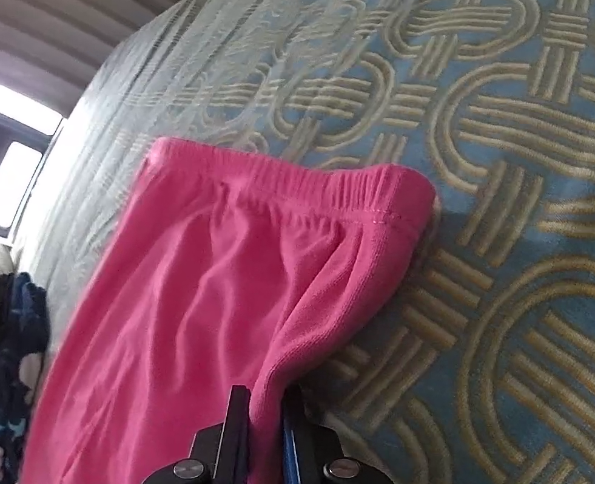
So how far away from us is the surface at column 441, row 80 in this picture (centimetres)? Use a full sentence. The camera is separated from the surface at column 441, row 80 by 13.9 cm.
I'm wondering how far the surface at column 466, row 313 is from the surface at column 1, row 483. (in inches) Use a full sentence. The distance separating the surface at column 1, row 483 and the surface at column 466, row 313 is roughly 26.2 in.
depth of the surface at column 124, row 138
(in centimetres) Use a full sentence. The surface at column 124, row 138 is at a depth of 45.9 cm.
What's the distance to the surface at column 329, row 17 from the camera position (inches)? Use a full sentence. From the viewpoint of this photo, the surface at column 329, row 17 is 9.0 in away.
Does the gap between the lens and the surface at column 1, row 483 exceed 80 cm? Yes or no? No
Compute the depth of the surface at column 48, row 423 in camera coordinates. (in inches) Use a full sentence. The camera sees the surface at column 48, row 423 at a depth of 11.5 in.
